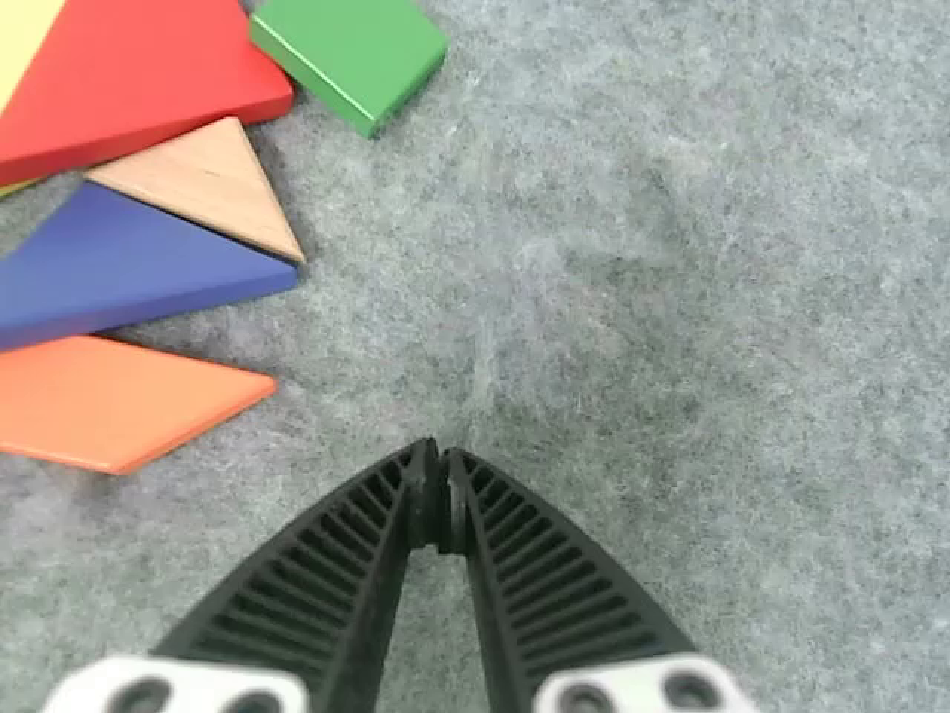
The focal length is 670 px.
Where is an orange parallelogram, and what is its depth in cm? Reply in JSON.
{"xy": [119, 400], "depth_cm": 13.0}
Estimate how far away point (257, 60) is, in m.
0.158
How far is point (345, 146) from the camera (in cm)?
16.3
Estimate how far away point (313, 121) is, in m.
0.162
